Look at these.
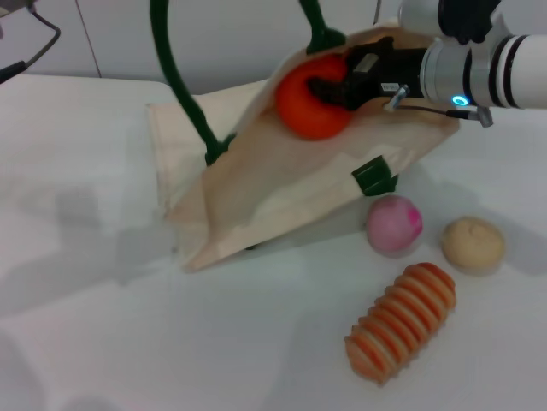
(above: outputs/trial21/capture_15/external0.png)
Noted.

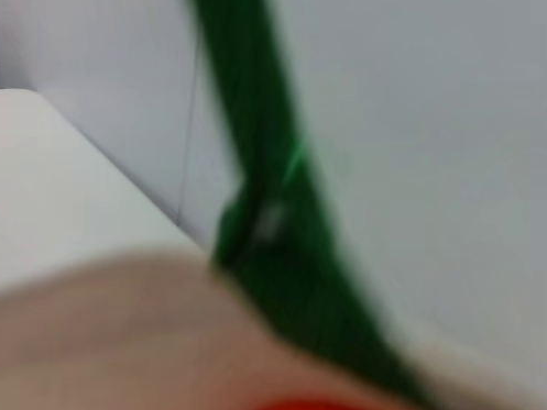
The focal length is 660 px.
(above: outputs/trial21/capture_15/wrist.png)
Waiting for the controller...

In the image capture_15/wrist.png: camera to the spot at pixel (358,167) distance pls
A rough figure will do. 0.36m
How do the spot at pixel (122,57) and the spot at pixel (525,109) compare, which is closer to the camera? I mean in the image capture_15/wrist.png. the spot at pixel (525,109)
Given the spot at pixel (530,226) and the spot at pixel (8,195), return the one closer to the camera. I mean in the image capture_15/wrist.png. the spot at pixel (530,226)
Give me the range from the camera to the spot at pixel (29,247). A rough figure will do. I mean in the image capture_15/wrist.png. 0.47m
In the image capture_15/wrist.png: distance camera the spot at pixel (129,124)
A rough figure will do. 0.55m
